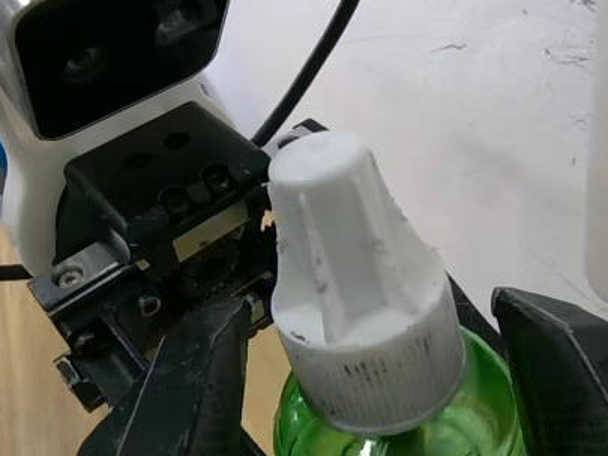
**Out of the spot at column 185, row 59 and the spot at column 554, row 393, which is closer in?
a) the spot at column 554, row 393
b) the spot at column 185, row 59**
a

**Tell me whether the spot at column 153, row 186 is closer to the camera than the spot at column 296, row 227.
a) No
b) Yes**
a

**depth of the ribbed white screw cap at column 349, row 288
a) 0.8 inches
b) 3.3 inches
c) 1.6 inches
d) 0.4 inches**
b

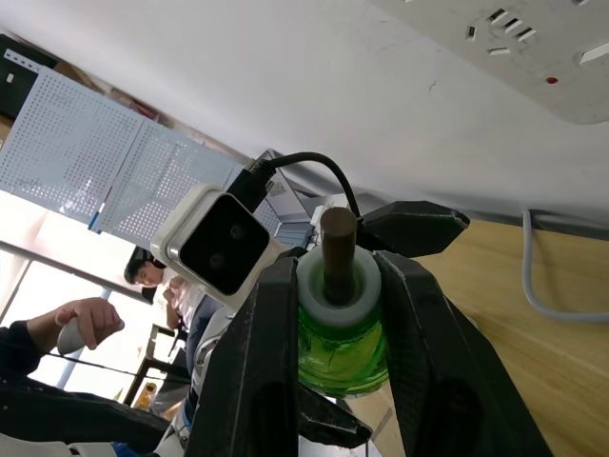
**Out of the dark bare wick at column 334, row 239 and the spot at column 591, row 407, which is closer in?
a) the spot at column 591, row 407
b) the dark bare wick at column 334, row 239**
b

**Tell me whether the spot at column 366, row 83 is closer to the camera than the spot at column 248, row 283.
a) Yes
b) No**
b

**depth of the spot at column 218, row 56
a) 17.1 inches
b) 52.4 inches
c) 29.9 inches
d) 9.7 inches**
a

